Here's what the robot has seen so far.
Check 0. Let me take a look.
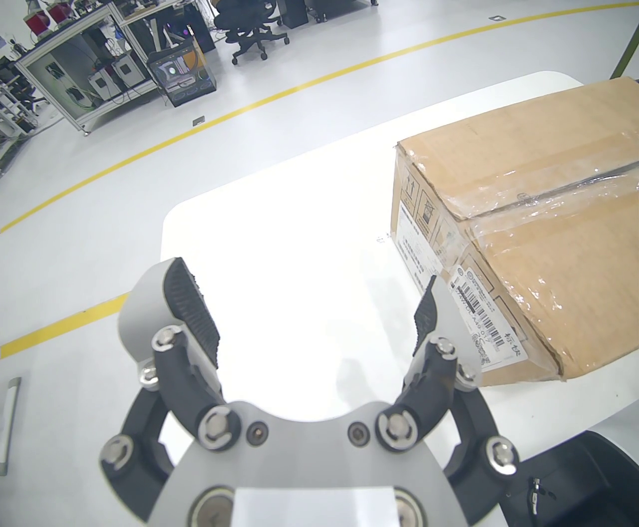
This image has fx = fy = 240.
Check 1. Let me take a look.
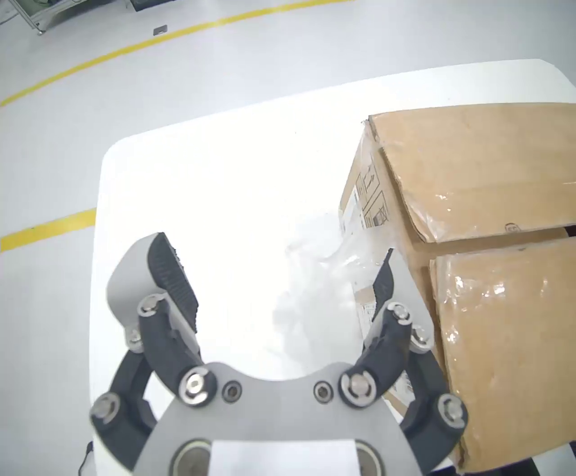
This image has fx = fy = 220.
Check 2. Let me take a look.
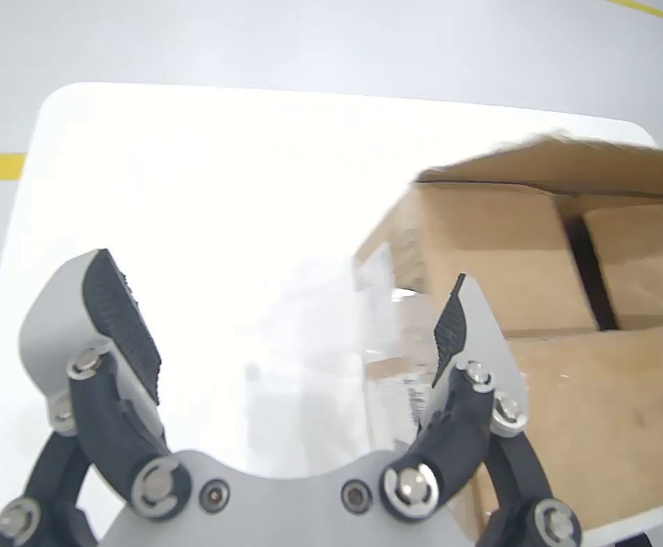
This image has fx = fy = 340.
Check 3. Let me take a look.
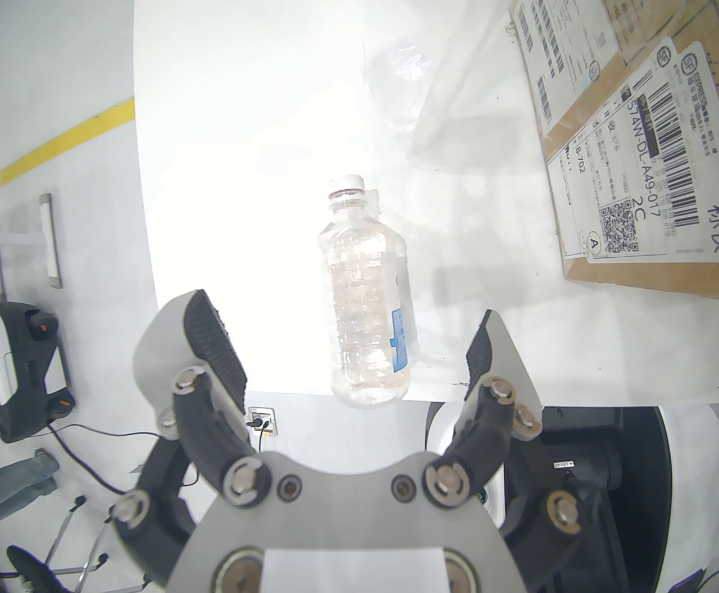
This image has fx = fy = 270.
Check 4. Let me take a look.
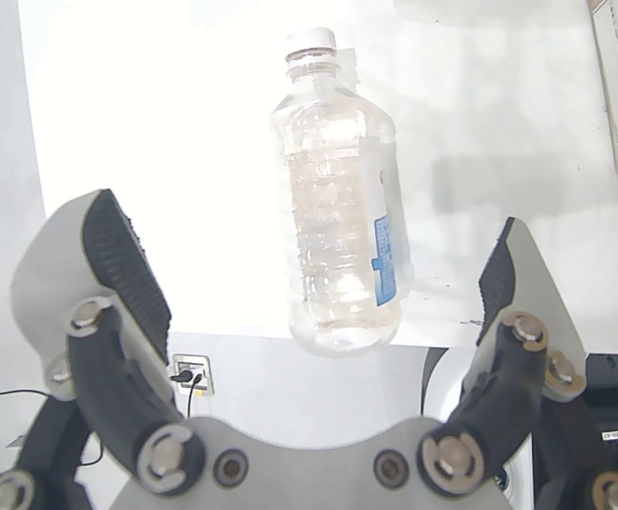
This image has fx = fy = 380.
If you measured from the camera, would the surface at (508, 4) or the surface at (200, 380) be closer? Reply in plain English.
That would be the surface at (508, 4).

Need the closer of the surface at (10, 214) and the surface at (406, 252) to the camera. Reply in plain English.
The surface at (406, 252), I think.

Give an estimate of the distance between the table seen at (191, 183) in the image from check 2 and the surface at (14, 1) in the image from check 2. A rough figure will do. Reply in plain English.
Straight line: 1.6 m.

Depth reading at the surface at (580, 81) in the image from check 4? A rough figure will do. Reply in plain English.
That's 0.2 m.

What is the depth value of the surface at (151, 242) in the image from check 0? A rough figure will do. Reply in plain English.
The camera is 1.4 m from the surface at (151, 242) in the image from check 0.

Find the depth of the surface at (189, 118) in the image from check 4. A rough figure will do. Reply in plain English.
The surface at (189, 118) in the image from check 4 sits about 0.3 m away.

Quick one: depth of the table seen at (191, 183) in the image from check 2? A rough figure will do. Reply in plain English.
Estimated at 0.4 m.

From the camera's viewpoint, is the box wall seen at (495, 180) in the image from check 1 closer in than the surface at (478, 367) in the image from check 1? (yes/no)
no

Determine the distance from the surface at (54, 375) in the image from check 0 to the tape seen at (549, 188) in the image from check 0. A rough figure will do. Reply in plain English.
~1.7 m

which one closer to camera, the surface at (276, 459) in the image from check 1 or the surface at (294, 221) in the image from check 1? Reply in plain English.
That's the surface at (276, 459) in the image from check 1.

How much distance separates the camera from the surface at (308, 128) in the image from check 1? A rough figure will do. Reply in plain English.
Somewhere near 0.4 m.

